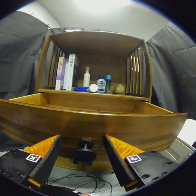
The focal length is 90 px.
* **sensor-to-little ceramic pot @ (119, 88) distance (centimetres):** 62
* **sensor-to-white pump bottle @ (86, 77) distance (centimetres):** 59
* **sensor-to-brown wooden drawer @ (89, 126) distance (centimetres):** 13
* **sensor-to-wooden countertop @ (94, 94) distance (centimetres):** 36
